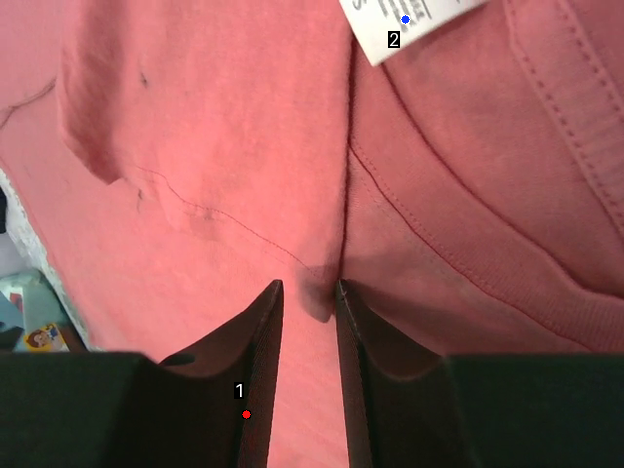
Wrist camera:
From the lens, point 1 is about 70 millimeters away.
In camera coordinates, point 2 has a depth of 88 millimeters.
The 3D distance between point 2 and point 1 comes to 92 millimeters.
